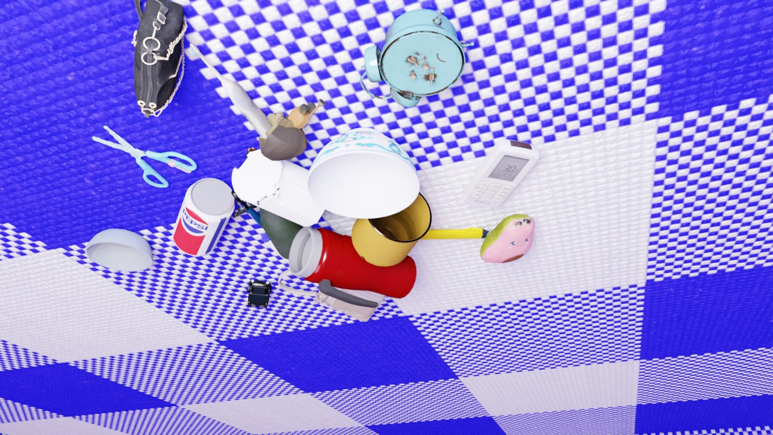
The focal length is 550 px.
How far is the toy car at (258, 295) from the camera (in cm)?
110.6
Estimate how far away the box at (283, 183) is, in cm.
75.3
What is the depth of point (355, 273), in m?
0.84
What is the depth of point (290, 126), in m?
0.65
